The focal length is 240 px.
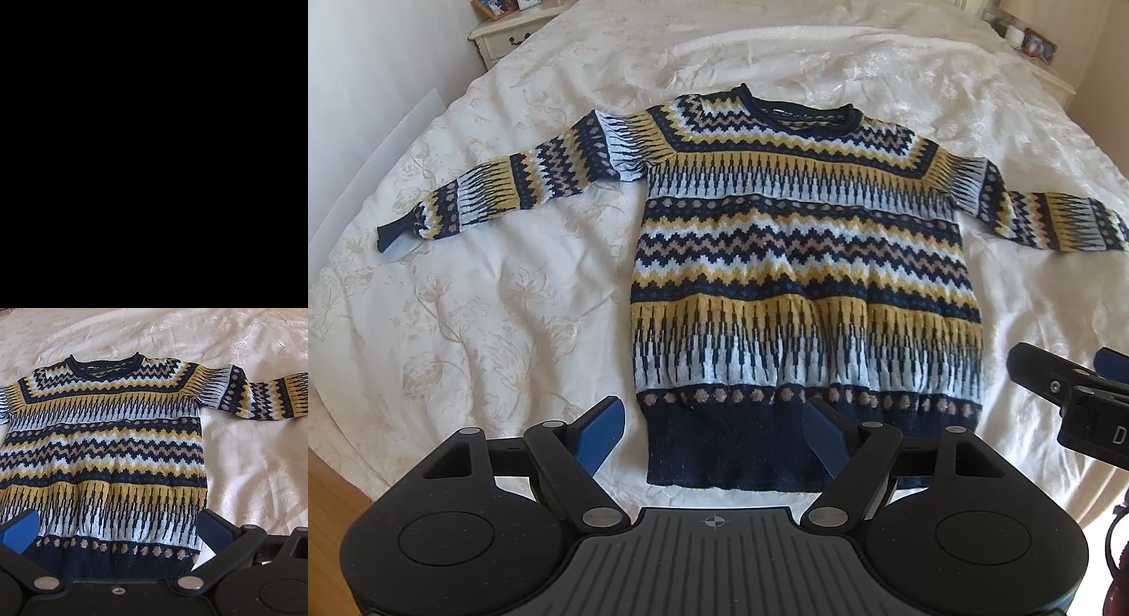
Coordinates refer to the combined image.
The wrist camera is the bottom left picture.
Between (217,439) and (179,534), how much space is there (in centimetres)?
18.3

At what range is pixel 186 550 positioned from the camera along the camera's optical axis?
298 millimetres

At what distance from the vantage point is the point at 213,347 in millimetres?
602

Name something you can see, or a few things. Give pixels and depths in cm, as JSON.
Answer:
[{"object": "patterned sweater", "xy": [97, 444], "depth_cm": 40.4}, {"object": "cream bed", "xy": [264, 338], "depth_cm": 63.3}]

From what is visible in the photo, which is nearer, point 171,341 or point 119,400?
point 119,400

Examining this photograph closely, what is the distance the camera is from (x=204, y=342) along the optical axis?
2.067ft

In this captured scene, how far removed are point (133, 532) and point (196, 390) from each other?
12.42 inches

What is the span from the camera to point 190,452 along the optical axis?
1.273ft

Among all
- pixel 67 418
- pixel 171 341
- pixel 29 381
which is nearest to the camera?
pixel 67 418

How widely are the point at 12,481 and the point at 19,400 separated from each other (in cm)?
24.2

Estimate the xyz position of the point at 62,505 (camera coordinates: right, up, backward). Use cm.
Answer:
(-13.5, -6.5, -34.3)

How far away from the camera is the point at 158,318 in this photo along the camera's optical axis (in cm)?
72.4

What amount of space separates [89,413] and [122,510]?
0.761 ft

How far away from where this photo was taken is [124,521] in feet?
1.065

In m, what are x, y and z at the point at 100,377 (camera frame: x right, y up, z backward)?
(-0.124, 0.200, -0.539)

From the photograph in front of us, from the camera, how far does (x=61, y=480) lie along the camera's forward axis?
0.364 meters

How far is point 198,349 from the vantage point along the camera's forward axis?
600mm

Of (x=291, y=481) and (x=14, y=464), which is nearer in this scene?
(x=291, y=481)
